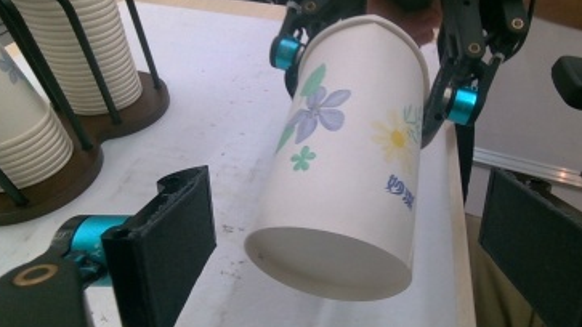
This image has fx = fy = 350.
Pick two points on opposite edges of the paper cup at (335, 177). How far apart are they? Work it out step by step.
Real span ≈ 10.4 cm
Edges: (325, 296), (350, 20)
Span in pixels = √((350 - 325)² + (296 - 20)²) = 277 px
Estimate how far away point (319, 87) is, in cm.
12.2
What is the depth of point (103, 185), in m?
0.278
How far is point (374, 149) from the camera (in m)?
0.107
